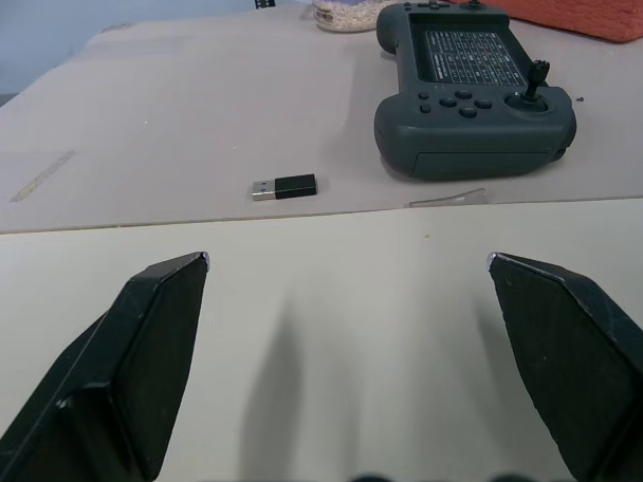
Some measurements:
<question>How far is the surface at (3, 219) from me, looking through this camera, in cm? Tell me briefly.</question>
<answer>In camera coordinates, the surface at (3, 219) has a depth of 22.1 centimetres.</answer>
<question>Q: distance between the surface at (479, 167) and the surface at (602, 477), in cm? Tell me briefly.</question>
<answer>Measured point to point, the surface at (479, 167) and the surface at (602, 477) are 15.7 centimetres apart.</answer>
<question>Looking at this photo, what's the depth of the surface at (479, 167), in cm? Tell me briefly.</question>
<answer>In camera coordinates, the surface at (479, 167) has a depth of 20.0 centimetres.</answer>
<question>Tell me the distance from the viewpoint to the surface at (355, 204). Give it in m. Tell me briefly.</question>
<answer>Measured from the camera, the surface at (355, 204) is 0.197 metres away.</answer>
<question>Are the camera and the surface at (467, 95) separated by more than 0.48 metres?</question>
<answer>No</answer>
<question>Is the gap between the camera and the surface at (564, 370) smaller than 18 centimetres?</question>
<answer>Yes</answer>
